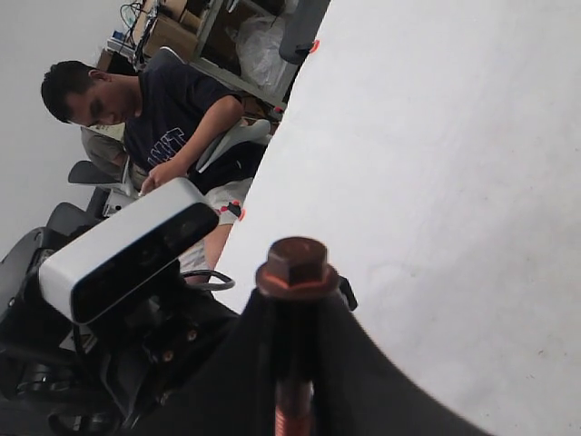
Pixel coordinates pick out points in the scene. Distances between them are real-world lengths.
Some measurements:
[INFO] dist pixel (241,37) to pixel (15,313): 2.733 metres
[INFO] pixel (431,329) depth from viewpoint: 0.329 metres
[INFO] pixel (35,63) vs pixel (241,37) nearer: pixel (241,37)
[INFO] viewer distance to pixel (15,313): 0.179 metres
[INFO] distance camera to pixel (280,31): 2.494 metres
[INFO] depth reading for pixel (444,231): 0.351 metres
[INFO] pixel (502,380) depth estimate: 0.271 metres
